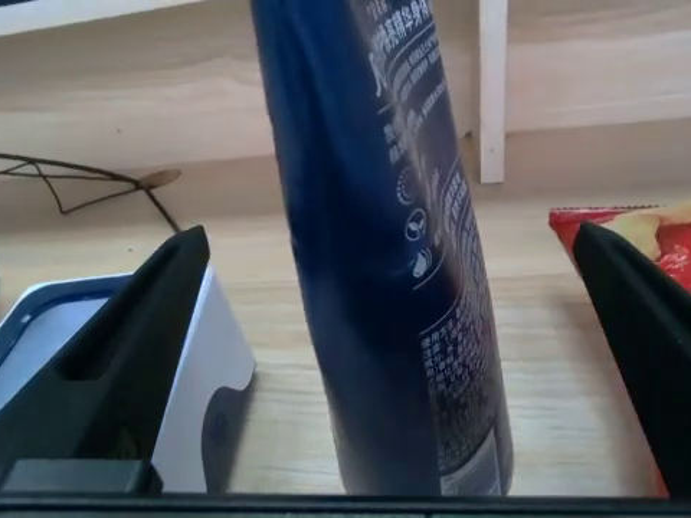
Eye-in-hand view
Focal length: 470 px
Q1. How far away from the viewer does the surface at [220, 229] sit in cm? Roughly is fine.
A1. roughly 38 centimetres

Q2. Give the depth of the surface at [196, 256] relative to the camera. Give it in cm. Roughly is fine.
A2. roughly 11 centimetres

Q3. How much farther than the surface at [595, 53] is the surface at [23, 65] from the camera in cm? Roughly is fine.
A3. roughly 10 centimetres

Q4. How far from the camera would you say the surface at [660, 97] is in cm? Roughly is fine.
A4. roughly 38 centimetres

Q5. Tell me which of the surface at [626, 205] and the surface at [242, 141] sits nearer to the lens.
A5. the surface at [626, 205]

